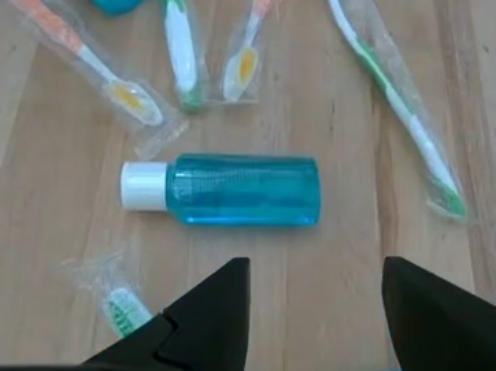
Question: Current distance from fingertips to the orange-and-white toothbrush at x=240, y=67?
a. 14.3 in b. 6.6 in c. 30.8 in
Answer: b.

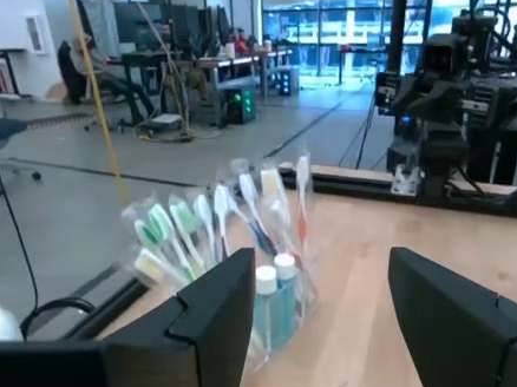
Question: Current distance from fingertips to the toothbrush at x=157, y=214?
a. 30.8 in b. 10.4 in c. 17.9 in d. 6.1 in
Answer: b.

